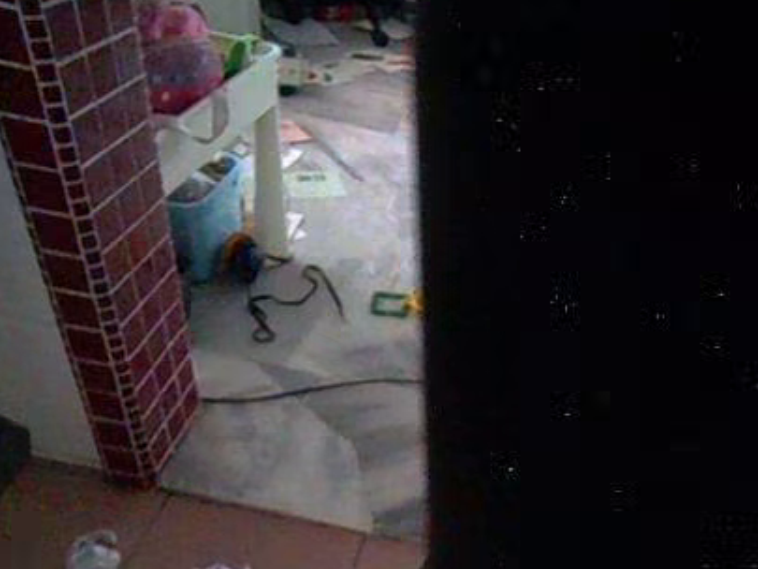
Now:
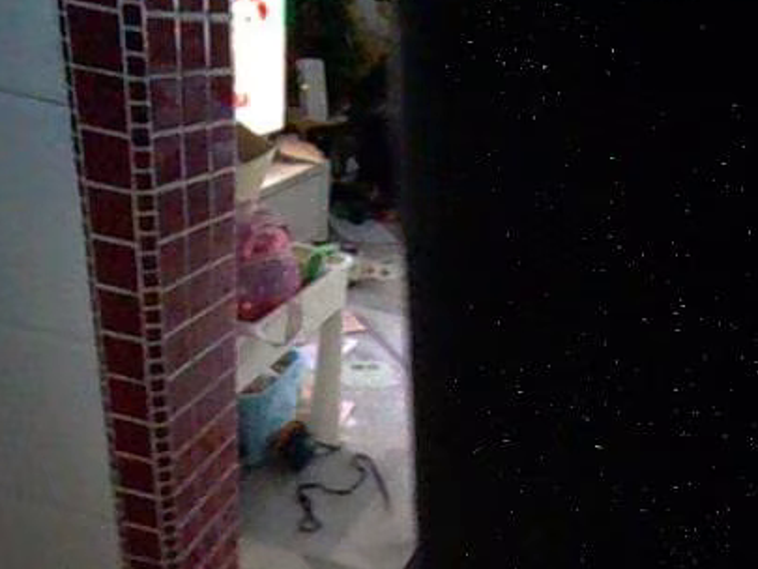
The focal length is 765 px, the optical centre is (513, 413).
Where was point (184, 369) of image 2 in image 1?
[99, 157]
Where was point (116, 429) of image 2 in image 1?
[37, 224]
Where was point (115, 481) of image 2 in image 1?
[46, 281]
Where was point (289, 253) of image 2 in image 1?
[206, 39]
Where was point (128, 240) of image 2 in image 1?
[7, 2]
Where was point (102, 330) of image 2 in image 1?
[0, 112]
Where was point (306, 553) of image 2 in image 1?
[261, 361]
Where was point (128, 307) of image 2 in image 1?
[23, 86]
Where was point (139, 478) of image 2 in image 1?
[71, 276]
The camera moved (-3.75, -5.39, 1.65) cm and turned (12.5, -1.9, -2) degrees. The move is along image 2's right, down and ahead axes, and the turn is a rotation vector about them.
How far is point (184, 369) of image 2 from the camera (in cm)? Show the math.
Match in image 1: (99, 157)
Lens distortion: small
Corrected for the turn = (99, 157) rotated by (-12.5, 1.9, 2) degrees = (156, 322)
Shift in y = 322 − 369 = -47 px
Pixels from centre = 322 − 413 = -91 px
Depth = (focal length × move down − pixels from centre × move ahead) ÷ shift = (765 × (-5.39) − (-91) × 1.65) ÷ (-47) = (-4123.35 − (-150.15)) ÷ (-47) = -3973.2 ÷ (-47) = 84.5 cm
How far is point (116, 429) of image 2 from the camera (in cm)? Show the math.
Match in image 1: (37, 224)
Lens distortion: small
Corrected for the turn = (37, 224) rotated by (-12.5, 1.9, 2) degrees = (89, 381)
Shift in y = 381 − 429 = -48 px
Pixels from centre = 381 − 413 = -32 px
Depth = (focal length × move down − pixels from centre × move ahead) ÷ shift = (765 × (-5.39) − (-32) × 1.65) ÷ (-48) = (-4123.35 − (-52.8)) ÷ (-48) = -4070.55 ÷ (-48) = 84.8 cm
